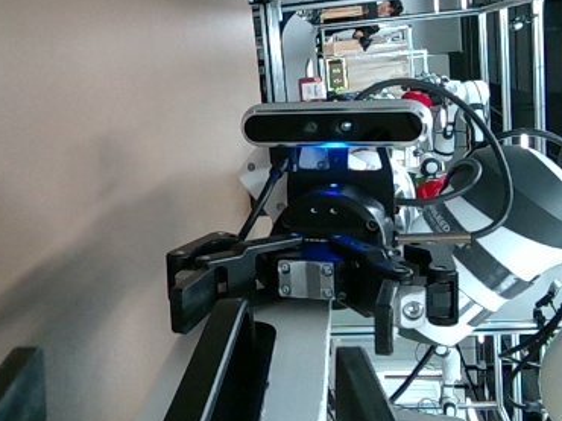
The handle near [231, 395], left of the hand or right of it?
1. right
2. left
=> 1
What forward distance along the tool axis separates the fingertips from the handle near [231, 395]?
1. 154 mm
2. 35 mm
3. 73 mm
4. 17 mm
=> 2
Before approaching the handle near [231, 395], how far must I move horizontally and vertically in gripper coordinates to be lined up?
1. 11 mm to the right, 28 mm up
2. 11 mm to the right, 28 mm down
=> 2
